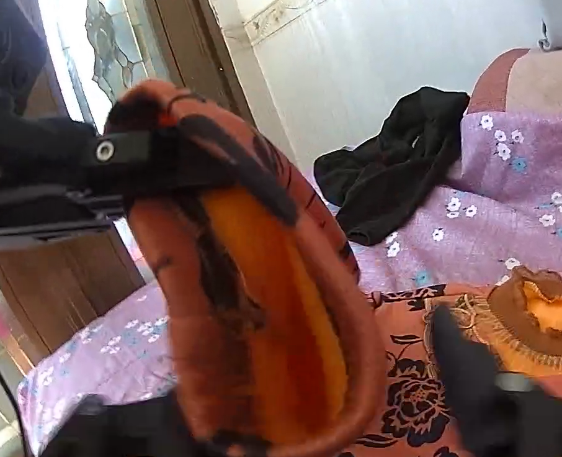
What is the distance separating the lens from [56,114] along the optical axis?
934mm

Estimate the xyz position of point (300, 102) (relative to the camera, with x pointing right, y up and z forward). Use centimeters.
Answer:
(5.8, 42.2, 122.8)

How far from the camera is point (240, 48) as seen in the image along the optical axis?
1.250 meters

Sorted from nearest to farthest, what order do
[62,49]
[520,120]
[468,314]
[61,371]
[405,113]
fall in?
[468,314], [520,120], [61,371], [405,113], [62,49]

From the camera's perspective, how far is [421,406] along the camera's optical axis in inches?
9.38

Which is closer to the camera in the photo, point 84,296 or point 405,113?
point 405,113

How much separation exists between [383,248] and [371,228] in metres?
0.051

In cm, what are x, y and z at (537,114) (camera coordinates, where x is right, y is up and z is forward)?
(35.0, 15.7, 42.1)

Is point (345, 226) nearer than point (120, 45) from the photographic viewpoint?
Yes

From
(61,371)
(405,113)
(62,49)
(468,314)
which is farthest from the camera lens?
(62,49)

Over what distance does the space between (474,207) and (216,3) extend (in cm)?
116.4

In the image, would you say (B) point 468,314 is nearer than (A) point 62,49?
Yes

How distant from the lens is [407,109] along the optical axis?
27.98 inches

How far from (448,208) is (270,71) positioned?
3.127 ft

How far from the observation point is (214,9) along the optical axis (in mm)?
1180

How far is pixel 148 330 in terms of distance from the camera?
1.868 feet

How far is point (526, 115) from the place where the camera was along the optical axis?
0.434m

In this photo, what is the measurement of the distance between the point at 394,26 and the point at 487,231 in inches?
25.65

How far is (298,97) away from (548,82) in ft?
2.916

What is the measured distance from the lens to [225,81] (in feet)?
4.070

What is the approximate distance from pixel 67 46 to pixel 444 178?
3.649ft

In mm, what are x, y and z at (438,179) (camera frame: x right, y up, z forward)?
(255, 78, 575)

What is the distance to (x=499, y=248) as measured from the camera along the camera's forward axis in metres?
0.388
